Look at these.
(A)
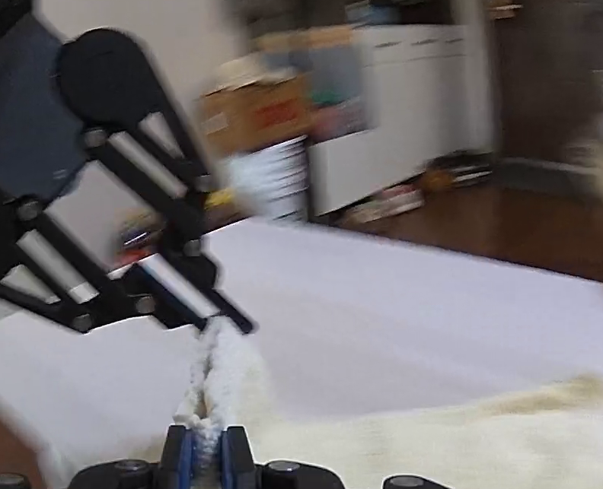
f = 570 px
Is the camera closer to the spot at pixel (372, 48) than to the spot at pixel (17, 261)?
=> no
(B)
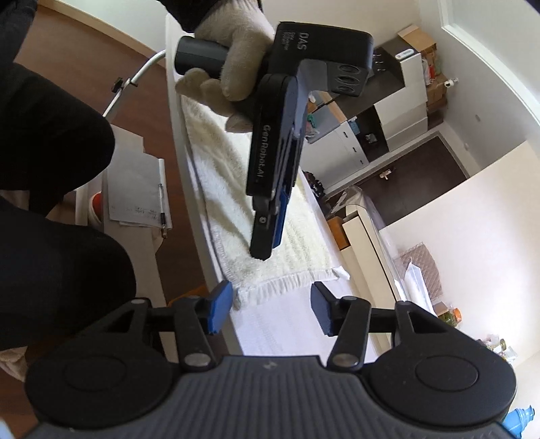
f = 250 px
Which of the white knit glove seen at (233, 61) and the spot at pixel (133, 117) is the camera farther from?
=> the spot at pixel (133, 117)
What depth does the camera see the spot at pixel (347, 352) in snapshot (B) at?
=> ~0.061 metres
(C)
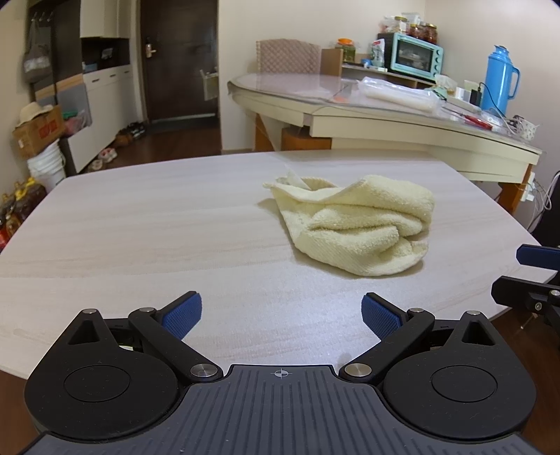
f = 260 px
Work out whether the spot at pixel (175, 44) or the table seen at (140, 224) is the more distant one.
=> the spot at pixel (175, 44)
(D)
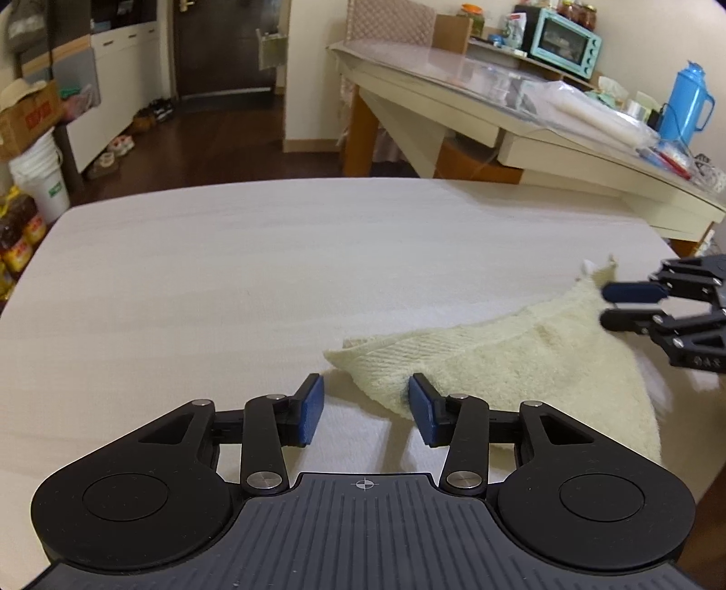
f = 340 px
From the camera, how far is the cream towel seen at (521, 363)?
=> ~0.184 metres
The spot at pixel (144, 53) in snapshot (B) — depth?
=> ~1.393 metres
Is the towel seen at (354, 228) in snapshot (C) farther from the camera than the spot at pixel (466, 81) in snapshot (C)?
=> no
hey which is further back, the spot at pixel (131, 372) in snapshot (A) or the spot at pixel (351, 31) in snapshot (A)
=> the spot at pixel (351, 31) in snapshot (A)
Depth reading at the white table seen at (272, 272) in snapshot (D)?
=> ~0.225 metres
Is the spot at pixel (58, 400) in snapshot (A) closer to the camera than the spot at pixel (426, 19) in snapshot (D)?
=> yes
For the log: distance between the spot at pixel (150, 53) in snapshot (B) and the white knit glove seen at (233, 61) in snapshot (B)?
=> ~1.988 metres
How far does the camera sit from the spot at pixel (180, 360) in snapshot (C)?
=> ~0.063 metres
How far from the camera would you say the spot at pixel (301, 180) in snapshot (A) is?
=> ~2.289 metres
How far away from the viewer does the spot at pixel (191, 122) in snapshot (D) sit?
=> ~2.087 metres
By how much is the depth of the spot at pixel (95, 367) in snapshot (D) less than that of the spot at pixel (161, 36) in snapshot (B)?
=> 1.165 metres
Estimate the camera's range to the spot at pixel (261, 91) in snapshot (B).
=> ~0.138 metres
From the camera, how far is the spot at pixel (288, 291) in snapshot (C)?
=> ~0.205 metres
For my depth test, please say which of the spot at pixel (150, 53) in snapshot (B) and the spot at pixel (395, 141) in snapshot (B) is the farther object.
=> the spot at pixel (395, 141) in snapshot (B)
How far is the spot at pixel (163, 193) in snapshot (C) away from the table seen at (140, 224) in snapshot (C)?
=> ~0.071 metres
